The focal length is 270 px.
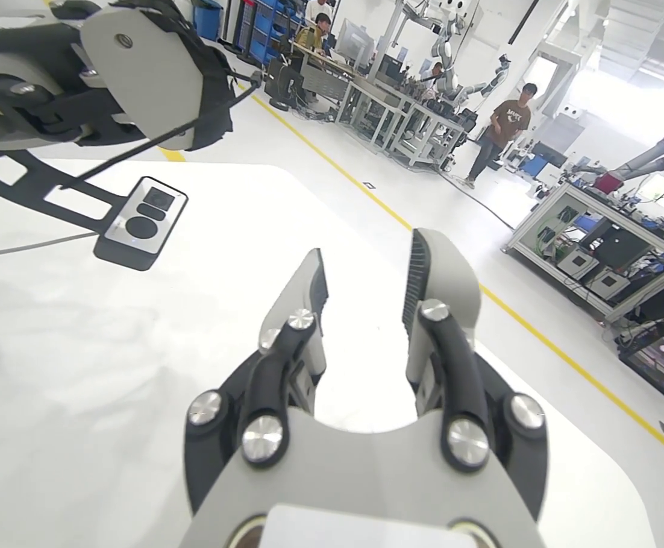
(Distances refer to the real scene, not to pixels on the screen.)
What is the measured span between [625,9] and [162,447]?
21.994 ft

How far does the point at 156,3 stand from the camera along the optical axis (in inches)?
4.46

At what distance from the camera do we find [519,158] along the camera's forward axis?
521.2 cm

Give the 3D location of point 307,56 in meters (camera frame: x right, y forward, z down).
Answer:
(-0.304, 3.289, -2.826)

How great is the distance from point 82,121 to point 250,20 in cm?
538.9

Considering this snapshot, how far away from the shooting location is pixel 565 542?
1.057 feet

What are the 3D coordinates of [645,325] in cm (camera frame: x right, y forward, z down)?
(269.9, 201.8, 44.3)

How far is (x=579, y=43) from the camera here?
3.921 meters

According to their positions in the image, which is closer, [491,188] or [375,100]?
[375,100]

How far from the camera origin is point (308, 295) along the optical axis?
99 mm

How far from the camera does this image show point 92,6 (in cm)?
13.7

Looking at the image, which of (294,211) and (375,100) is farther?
(375,100)

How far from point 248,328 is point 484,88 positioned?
191.69 inches

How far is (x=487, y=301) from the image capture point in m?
1.954

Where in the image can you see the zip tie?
(156,141)

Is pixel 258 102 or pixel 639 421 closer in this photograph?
pixel 639 421

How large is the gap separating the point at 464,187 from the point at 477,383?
4.848 metres

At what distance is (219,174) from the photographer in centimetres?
61.9
